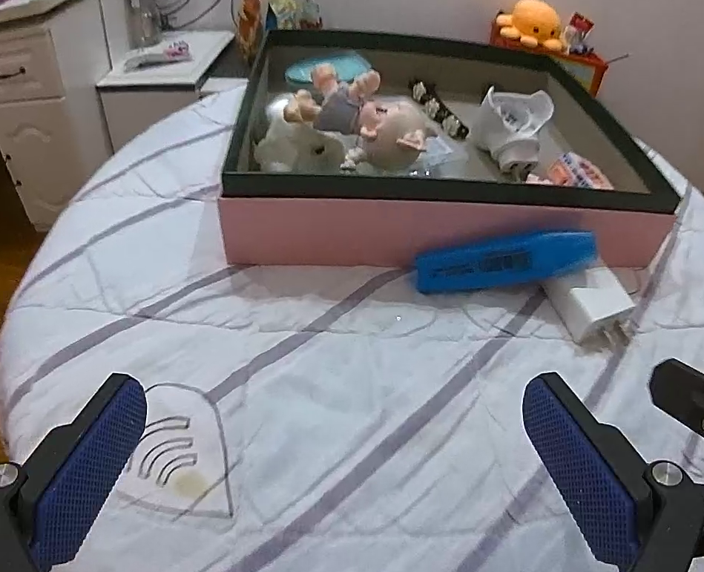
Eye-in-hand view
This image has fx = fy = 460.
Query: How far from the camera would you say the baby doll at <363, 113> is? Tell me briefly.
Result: Looks like 23.1 cm.
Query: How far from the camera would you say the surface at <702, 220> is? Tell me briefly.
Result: Looks like 31.5 cm.
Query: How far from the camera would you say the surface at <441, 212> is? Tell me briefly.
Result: Looks like 22.7 cm.
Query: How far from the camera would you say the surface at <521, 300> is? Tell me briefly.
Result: Looks like 24.5 cm.
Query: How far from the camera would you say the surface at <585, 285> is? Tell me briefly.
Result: Looks like 23.0 cm.
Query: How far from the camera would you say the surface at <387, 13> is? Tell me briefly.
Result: Looks like 118.7 cm.
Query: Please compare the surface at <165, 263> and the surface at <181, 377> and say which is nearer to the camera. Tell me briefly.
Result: It's the surface at <181, 377>.
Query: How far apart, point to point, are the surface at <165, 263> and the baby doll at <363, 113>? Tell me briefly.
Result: That's roughly 13.6 cm.
